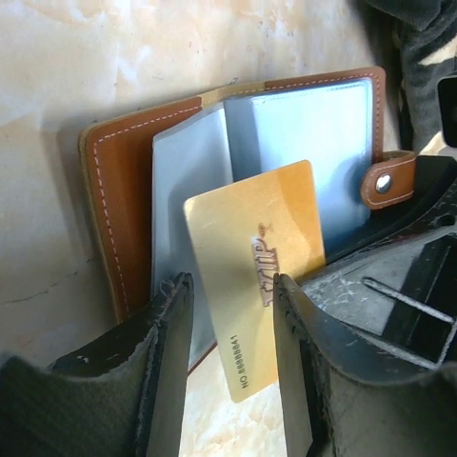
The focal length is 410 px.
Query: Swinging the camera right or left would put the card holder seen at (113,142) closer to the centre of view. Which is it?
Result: Left
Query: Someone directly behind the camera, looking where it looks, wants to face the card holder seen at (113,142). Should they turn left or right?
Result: Left
